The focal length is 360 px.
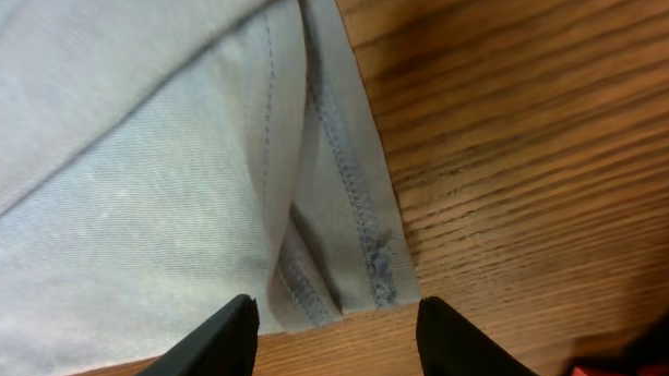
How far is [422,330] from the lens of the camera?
0.300 feet

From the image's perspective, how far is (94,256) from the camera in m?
0.14

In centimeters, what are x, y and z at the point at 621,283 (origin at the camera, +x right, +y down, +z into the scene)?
(10.1, 3.4, 12.3)

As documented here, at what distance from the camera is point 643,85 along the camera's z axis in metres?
0.09

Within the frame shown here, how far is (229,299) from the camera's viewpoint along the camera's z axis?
0.14 metres

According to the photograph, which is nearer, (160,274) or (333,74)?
(333,74)

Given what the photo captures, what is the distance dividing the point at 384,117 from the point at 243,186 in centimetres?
5.2

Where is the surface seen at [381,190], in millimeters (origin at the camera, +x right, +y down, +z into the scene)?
(15, 1, 115)

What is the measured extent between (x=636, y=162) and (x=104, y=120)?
0.536ft

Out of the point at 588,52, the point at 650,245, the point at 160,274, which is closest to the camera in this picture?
the point at 588,52

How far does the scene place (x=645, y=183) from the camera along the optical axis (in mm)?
105

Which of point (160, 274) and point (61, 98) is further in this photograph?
point (160, 274)

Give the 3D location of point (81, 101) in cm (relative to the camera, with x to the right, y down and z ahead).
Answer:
(-7.9, -2.7, 11.0)

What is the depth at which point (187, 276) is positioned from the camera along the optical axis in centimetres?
14.0

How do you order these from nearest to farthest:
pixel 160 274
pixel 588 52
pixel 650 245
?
pixel 588 52 < pixel 650 245 < pixel 160 274

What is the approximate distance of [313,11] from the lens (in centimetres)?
9.2

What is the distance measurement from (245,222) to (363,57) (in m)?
0.07

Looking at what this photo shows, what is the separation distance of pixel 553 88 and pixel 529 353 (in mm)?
107

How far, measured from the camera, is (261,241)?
12.8 cm

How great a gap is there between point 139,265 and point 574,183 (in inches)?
6.21

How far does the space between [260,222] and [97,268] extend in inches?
2.96

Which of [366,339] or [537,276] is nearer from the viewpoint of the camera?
[537,276]

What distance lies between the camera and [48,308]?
0.517ft
